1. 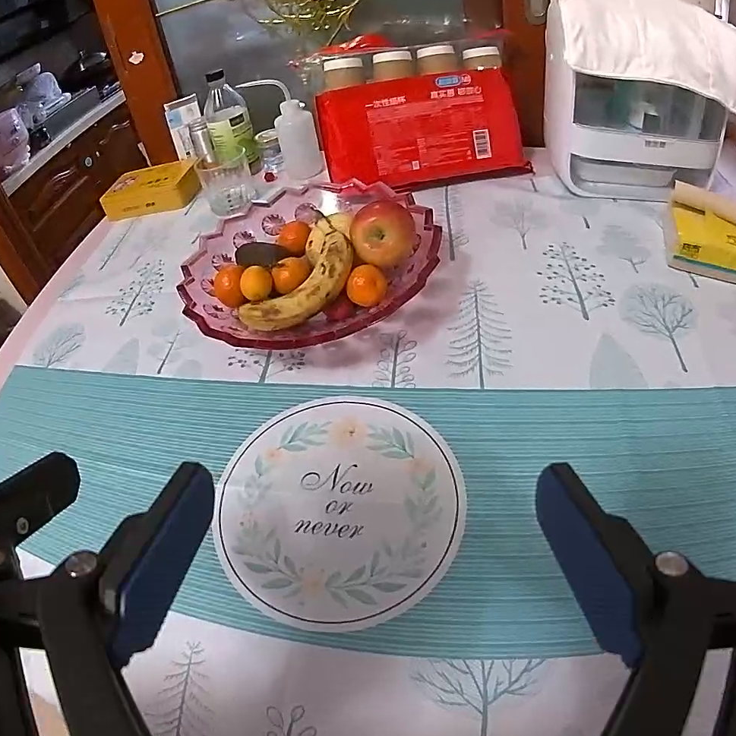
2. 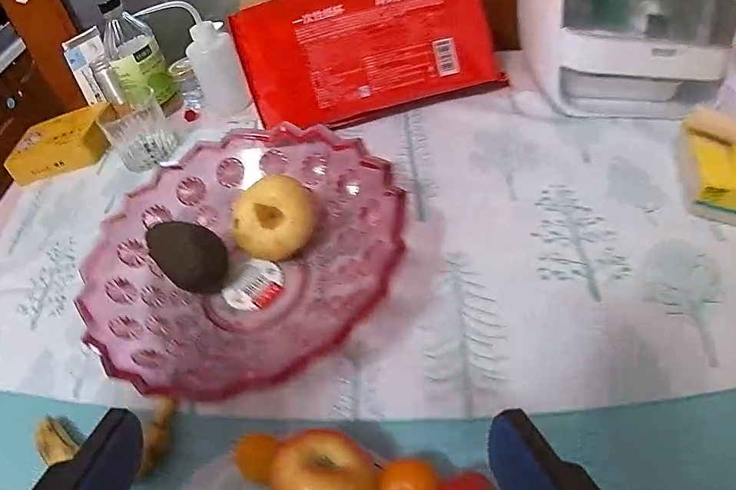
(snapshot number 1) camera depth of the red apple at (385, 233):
17.5 inches
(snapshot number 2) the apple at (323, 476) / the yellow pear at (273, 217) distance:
8.5 inches
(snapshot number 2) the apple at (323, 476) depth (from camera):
9.6 inches
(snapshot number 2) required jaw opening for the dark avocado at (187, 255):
2.1 inches
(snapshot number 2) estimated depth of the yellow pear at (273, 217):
15.1 inches
